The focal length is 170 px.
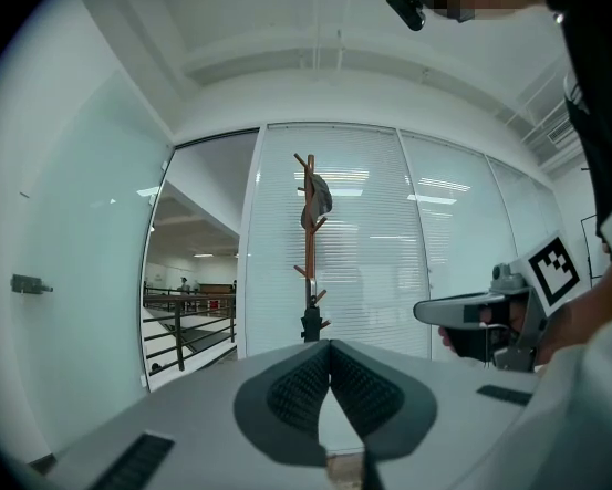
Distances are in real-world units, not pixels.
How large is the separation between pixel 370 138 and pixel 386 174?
349mm

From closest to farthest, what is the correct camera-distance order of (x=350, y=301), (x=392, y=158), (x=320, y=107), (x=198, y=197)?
(x=350, y=301)
(x=392, y=158)
(x=320, y=107)
(x=198, y=197)

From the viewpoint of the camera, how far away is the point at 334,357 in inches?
3.61

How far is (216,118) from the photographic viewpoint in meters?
1.239

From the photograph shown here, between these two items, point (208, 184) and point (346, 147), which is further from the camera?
point (208, 184)

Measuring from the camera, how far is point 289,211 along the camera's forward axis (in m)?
0.967

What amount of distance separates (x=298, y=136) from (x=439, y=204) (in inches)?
43.62

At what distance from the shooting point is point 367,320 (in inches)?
30.32

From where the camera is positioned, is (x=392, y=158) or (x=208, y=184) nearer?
(x=392, y=158)

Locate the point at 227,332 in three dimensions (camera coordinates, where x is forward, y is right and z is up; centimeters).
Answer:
(282.2, -152.5, -162.4)

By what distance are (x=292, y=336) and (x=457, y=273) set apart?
1041mm

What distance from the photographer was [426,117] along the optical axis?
3.662 feet

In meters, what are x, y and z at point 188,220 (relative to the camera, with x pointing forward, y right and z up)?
(2.997, -2.309, 0.499)

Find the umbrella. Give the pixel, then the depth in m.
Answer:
(311, 326), 0.521 m

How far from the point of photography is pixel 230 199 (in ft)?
9.021

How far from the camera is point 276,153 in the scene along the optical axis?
3.618 feet

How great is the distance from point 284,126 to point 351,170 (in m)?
0.659

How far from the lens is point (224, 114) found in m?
1.246
